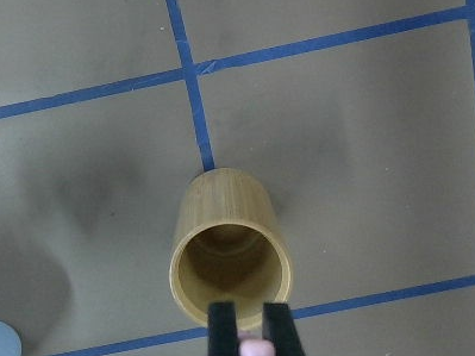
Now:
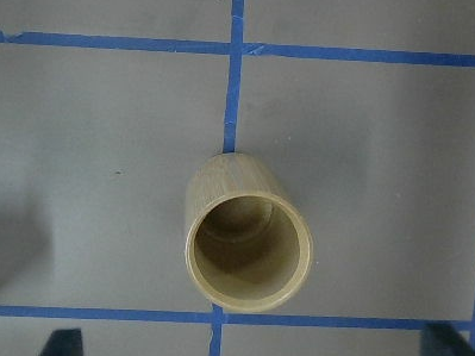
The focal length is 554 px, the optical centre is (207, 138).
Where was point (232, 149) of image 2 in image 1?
[212, 166]
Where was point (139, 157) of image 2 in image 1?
[128, 195]
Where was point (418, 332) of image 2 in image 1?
[441, 294]
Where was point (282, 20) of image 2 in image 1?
[226, 32]
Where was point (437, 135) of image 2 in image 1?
[410, 101]
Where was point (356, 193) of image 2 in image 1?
[344, 177]
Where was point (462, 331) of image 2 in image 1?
out of view
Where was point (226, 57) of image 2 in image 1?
[182, 82]
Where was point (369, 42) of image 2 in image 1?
[317, 30]
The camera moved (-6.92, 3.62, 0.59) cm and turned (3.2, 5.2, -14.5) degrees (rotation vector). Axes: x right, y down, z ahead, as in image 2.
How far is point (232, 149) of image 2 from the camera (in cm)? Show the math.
Match in image 1: (212, 166)
Lens distortion: small
Corrected for the turn = (212, 166) rotated by (-3.2, -5.2, 14.5) degrees = (151, 191)
Disparity in x = 151 − 232 = -81 px
Pixels from centre = 151 − 207 = -56 px
Depth = (focal length × move right − pixels from centre × move ahead) / disparity = (554 × (-6.92) − (-56) × 0.59) / (-81) = (-3833.68 − (-33.04)) / (-81) = -3800.64 / (-81) = 46.9 cm
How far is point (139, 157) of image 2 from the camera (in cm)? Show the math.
Match in image 1: (128, 195)
Lens distortion: small
Corrected for the turn = (128, 195) rotated by (-3.2, -5.2, 14.5) degrees = (60, 199)
Disparity in x = 60 − 139 = -79 px
Pixels from centre = 60 − 207 = -147 px
Depth = (focal length × move right − pixels from centre × move ahead) / disparity = (554 × (-6.92) − (-147) × 0.59) / (-79) = (-3833.68 − (-86.73)) / (-79) = -3746.95 / (-79) = 47.4 cm
